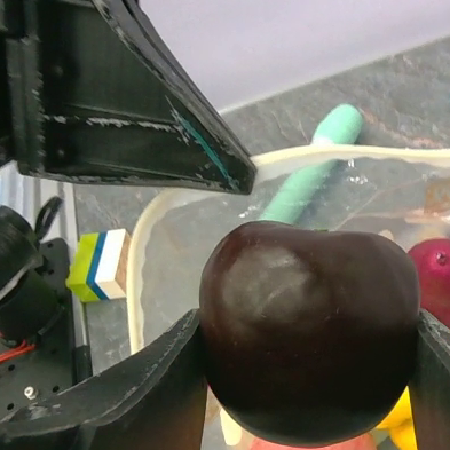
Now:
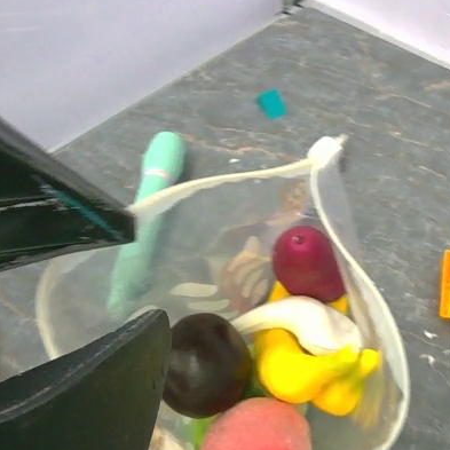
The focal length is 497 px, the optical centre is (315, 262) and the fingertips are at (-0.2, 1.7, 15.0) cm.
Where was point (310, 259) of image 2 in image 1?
[449, 283]
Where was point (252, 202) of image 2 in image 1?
[393, 190]
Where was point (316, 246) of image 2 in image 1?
out of view
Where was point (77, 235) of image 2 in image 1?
[192, 170]
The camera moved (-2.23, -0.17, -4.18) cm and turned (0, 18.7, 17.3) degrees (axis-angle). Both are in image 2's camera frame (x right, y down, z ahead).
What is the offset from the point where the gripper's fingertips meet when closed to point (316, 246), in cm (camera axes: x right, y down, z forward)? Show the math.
Same point in image 1: out of view, so can't triangulate
Estimated depth: about 30.2 cm
Right of the camera = (x - centre x) * depth / focal length = (316 - 315) * 30.2 / 497 = 0.1 cm
Down from the camera = (y - centre y) * depth / focal length = (246 - 262) * 30.2 / 497 = -1.0 cm
Offset = (right, down, depth) - fingertips = (0.1, -1.0, 30.2) - (-0.2, 1.7, 15.0) = (0.3, -2.7, 15.2) cm
Between the fingers? no
